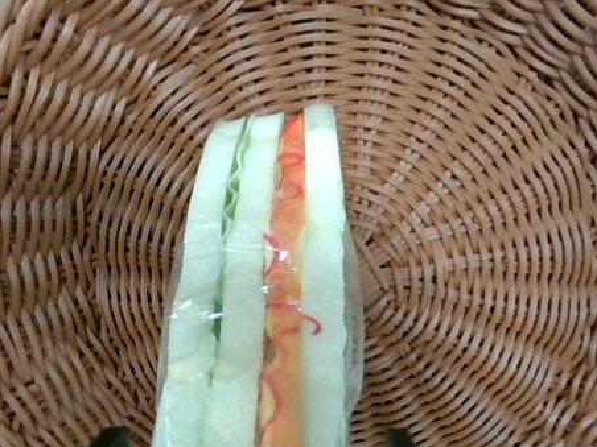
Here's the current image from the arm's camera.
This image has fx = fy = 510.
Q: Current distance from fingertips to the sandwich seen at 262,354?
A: 1.7 inches
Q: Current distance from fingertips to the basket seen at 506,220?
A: 5.0 inches
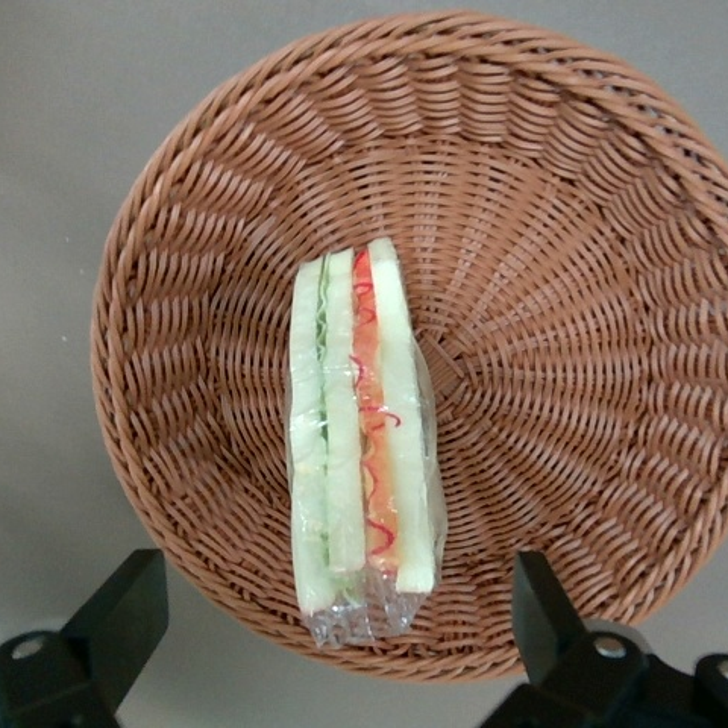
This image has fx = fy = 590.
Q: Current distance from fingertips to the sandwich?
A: 2.4 inches
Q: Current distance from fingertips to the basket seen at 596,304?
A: 7.0 inches
